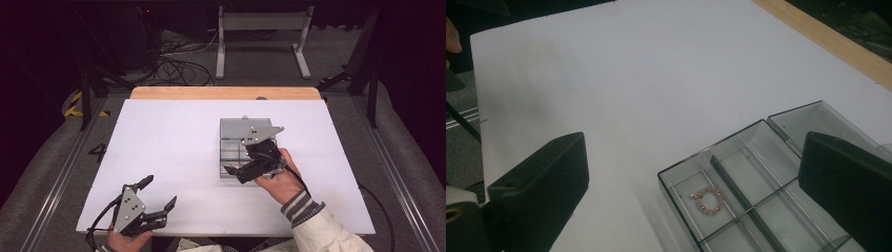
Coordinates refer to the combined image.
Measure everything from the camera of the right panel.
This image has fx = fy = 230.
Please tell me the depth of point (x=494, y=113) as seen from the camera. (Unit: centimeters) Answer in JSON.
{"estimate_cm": 28.6}
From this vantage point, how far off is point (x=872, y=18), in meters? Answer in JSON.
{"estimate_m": 1.624}
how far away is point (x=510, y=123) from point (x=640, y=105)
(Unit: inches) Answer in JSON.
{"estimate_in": 6.3}
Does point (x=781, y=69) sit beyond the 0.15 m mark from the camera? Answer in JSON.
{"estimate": true}
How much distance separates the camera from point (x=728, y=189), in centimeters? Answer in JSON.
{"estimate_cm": 23.1}
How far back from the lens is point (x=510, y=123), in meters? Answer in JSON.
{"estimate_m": 0.277}
